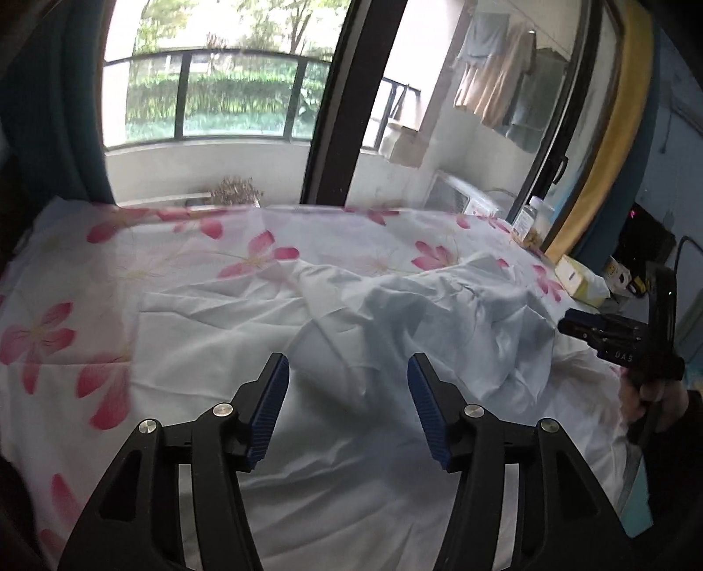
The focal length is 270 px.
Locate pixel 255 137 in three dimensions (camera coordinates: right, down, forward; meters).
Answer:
(-0.597, -0.974, 1.483)

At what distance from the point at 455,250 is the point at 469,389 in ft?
0.890

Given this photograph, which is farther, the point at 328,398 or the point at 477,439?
the point at 328,398

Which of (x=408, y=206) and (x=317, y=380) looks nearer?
(x=317, y=380)

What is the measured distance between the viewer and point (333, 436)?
0.491 ft

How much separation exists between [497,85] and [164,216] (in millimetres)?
1455

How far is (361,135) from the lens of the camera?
0.412 meters

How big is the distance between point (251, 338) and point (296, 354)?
56mm

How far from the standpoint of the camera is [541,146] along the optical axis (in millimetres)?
704

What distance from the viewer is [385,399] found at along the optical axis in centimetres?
15.7

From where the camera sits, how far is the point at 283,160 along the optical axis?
159.2 cm

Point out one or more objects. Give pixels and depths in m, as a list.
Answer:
- flowered sheet (132, 264): 0.213 m

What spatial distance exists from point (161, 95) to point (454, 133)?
84.71 inches

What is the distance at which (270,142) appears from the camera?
149.1cm

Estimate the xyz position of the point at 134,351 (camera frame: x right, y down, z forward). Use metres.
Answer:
(-0.159, 0.047, 0.153)

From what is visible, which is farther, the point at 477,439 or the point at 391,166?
the point at 391,166

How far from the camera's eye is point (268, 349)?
18.9 cm

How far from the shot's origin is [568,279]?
40.5 centimetres
